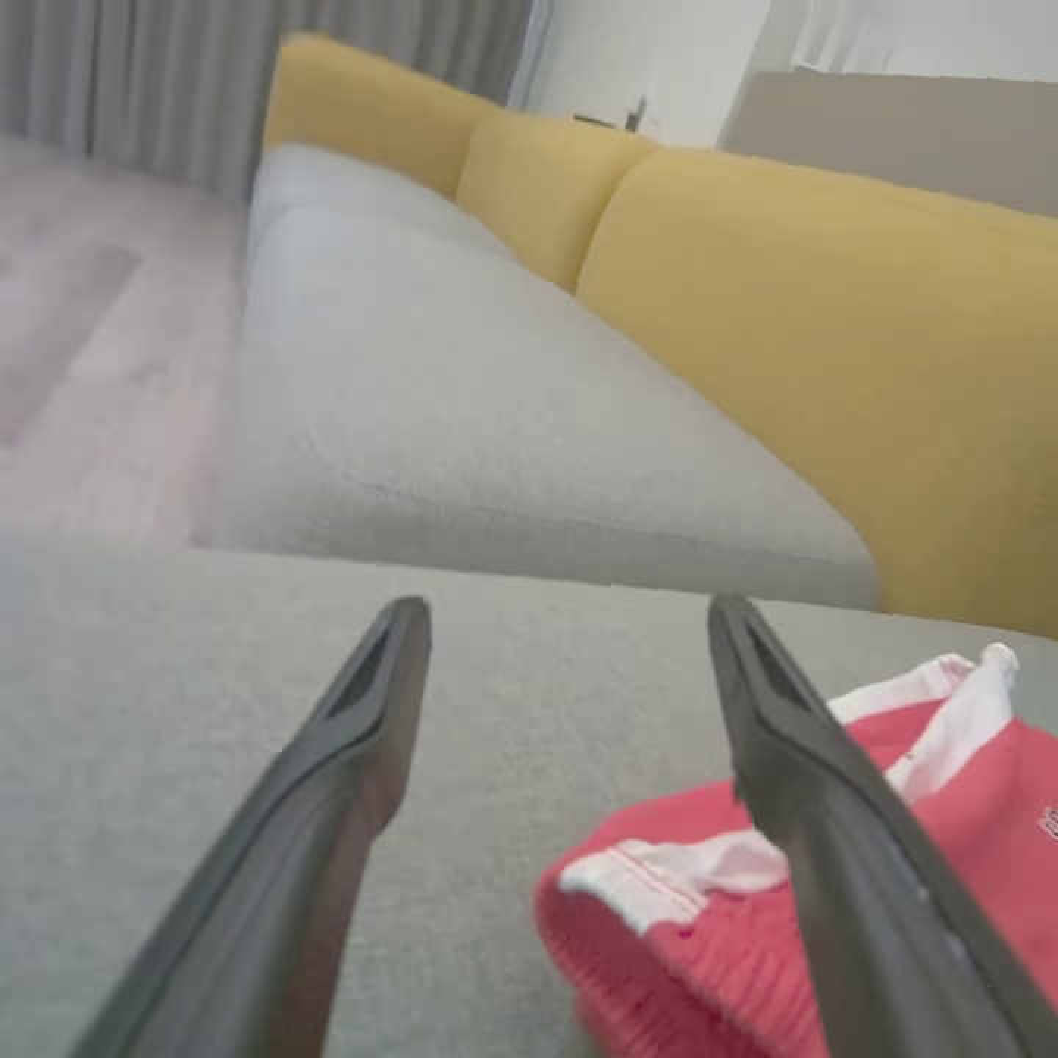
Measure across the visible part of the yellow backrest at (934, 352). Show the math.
True span ≈ 42.3 cm
Edges: (883, 579), (968, 202)
Span in pixels = √((968 - 883)² + (579 - 202)²) = 386 px
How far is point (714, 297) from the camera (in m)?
1.065
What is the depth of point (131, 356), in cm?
128.7
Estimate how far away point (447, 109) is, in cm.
230.9
